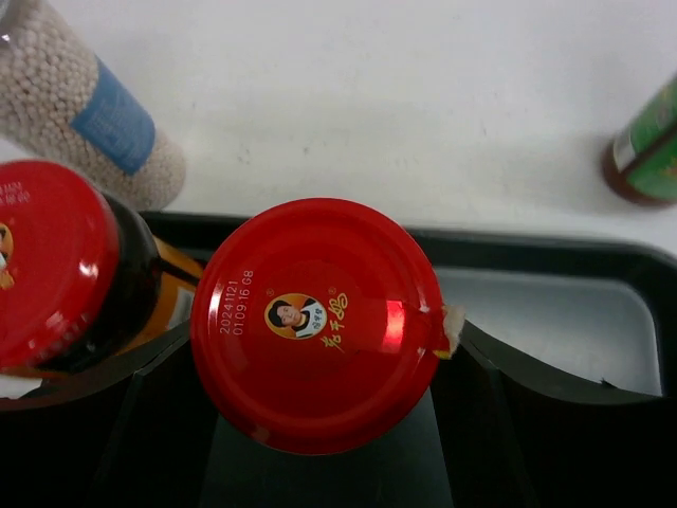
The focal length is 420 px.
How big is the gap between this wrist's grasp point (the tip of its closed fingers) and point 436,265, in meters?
0.111

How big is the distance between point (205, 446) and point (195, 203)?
187 mm

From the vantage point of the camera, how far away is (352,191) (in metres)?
0.263

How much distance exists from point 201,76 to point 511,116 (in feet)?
0.717

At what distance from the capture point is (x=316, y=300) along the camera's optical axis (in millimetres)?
104

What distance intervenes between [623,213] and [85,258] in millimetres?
270

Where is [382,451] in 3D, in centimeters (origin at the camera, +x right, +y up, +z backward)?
(2.2, -10.2, -21.7)

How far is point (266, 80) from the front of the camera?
0.294 metres

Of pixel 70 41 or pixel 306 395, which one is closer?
pixel 306 395

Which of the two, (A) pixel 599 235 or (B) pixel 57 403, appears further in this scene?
(A) pixel 599 235

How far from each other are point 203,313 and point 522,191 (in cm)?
21.3

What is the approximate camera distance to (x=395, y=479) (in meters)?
0.213

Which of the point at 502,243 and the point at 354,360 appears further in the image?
the point at 502,243

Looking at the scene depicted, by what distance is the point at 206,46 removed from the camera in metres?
0.309

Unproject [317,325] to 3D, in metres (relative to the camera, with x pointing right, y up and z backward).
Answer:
(-0.006, -0.017, -0.103)

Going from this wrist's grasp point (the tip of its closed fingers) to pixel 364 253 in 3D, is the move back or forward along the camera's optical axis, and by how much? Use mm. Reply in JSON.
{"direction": "back", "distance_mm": 43}

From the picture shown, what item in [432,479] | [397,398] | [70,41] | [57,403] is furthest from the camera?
[432,479]

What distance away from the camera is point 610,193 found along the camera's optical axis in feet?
0.804

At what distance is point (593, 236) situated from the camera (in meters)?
0.239

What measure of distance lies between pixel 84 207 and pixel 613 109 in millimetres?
296

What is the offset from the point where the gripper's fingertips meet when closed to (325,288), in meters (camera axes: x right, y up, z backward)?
(0.001, 0.012, 0.044)

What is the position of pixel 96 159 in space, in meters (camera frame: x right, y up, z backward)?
(-0.125, 0.051, -0.212)

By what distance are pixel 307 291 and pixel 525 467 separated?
0.196ft

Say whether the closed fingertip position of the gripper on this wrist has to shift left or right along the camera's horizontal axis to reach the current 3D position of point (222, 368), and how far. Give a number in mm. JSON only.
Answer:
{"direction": "left", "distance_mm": 24}

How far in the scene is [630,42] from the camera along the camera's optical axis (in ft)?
0.896

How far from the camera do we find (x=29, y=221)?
12.2 centimetres

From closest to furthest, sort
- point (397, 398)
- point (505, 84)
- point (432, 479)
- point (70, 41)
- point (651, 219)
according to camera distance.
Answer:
point (397, 398) < point (70, 41) < point (432, 479) < point (651, 219) < point (505, 84)
